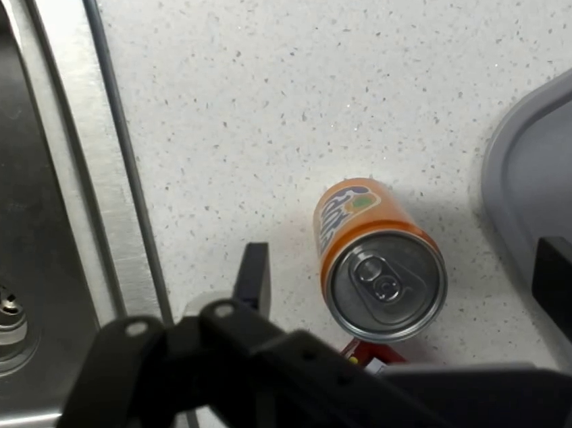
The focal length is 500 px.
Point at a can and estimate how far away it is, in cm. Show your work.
Pixel: (381, 261)
Endpoints: (326, 303), (415, 223)
Size in the image = √((415 − 326)² + (303 − 223)²) = 120 px
Actual size ≈ 5.4 cm
Distance from the camera = focal length × actual size ÷ size in the image = 500 × 5.4 ÷ 120 = 22.5 cm
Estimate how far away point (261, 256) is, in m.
0.15
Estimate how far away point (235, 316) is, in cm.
11.4
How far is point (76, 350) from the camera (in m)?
0.47
